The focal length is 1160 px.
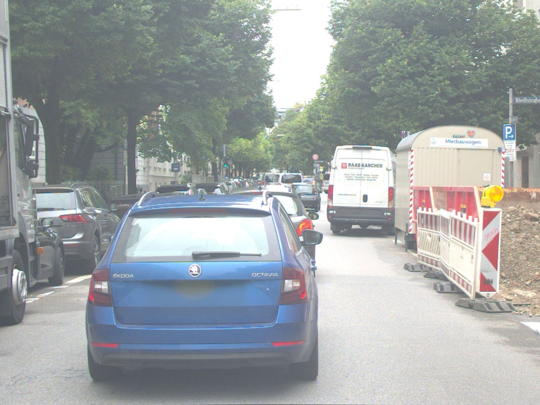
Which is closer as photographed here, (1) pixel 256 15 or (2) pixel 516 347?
(2) pixel 516 347

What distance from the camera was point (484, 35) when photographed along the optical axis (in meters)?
39.6

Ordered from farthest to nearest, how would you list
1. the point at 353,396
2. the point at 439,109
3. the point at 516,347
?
1. the point at 439,109
2. the point at 516,347
3. the point at 353,396

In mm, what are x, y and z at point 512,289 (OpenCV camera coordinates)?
(3205, 1140, 15246)

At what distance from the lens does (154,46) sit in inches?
1046

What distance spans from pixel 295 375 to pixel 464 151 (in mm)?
18742

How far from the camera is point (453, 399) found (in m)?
8.37

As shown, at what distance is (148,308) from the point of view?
7847 mm

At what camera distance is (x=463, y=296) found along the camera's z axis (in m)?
16.1

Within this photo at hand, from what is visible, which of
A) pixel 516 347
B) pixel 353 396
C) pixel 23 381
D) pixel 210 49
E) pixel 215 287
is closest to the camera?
pixel 215 287

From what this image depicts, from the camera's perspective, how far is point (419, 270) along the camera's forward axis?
67.4 feet

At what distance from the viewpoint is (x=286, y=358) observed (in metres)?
7.84

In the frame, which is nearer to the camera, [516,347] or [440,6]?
[516,347]

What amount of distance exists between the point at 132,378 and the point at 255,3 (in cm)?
2924

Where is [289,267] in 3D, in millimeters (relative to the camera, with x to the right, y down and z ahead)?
(132, 438, 7870)

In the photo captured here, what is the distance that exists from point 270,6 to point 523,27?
935 cm

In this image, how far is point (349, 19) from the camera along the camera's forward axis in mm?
42075

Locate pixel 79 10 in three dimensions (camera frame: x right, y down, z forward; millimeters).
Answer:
(-3727, -3722, 22583)

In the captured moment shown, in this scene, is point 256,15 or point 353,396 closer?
point 353,396

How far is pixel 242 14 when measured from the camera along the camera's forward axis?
36274mm

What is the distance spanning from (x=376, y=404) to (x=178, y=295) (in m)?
1.61

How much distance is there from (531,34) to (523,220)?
23.6 m

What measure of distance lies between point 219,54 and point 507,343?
2496 centimetres
